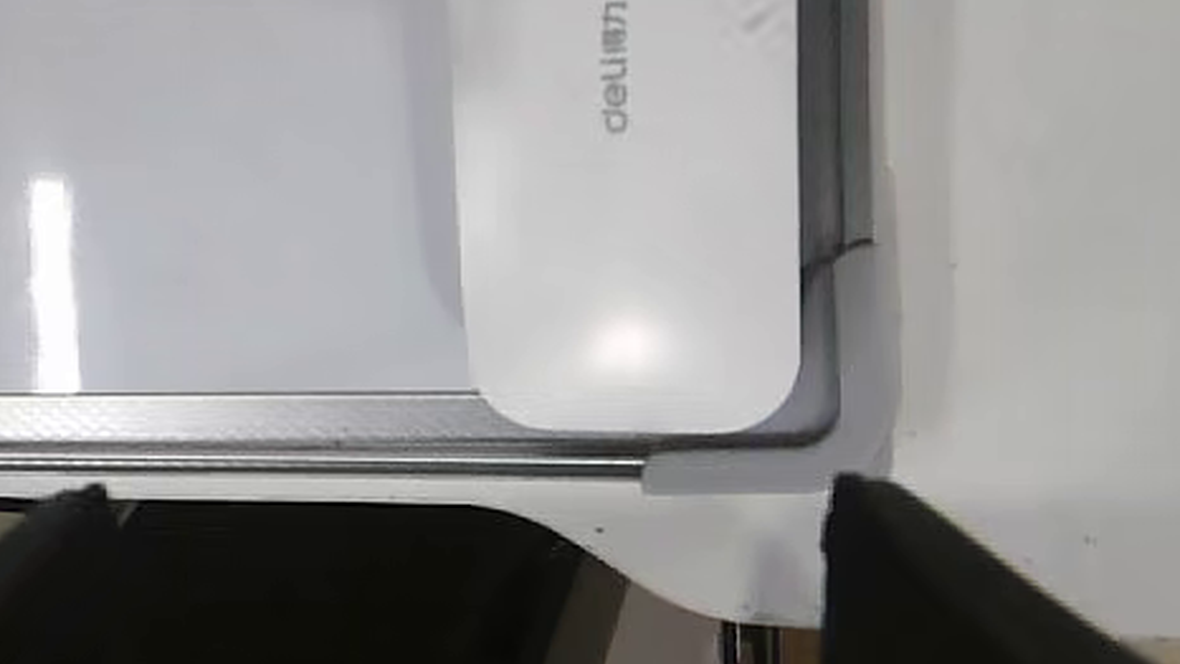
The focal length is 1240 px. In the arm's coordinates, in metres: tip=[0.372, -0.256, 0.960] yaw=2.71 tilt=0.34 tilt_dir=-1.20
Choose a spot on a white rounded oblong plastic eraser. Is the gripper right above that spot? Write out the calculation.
White rounded oblong plastic eraser: at (624, 84)
Spot straight below the gripper: (602, 330)
Offset right in the image ≈ 0.003 m
Offset up in the image ≈ 0.044 m
Image right, in the arm's axes = (cos(yaw), sin(yaw)) = (cos(2.71), sin(2.71)) = (-0.908, 0.418)
Image up, in the arm's axes = (-sin(yaw), cos(yaw)) = (-0.418, -0.908)
Move = offset right · image right + offset up · image up = 0.003 · (-0.908, 0.418) + 0.044 · (-0.418, -0.908) = (-0.021, -0.039) m
New position = tip + move = (0.372, -0.256) + (-0.021, -0.039) = (0.351, -0.295) m
Length of the move = √((-0.021)² + (-0.039)²) = 0.044 m
Lined up (within 0.02 m)? 0.044 ≥ 0.02, so no
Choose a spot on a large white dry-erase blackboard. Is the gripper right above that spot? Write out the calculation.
Large white dry-erase blackboard: at (120, 46)
Spot straight below the gripper: (602, 330)
Offset right in the image ≈ -0.112 m
Offset up in the image ≈ 0.051 m
Image right, in the arm's axes = (cos(yaw), sin(yaw)) = (cos(2.71), sin(2.71)) = (-0.908, 0.418)
Image up, in the arm's axes = (-sin(yaw), cos(yaw)) = (-0.418, -0.908)
Move = offset right · image right + offset up · image up = -0.112 · (-0.908, 0.418) + 0.051 · (-0.418, -0.908) = (0.080, -0.093) m
New position = tip + move = (0.372, -0.256) + (0.080, -0.093) = (0.452, -0.349) m
Length of the move = √(0.080² + (-0.093)²) = 0.123 m
Lined up (within 0.02 m)? 0.123 ≥ 0.02, so no
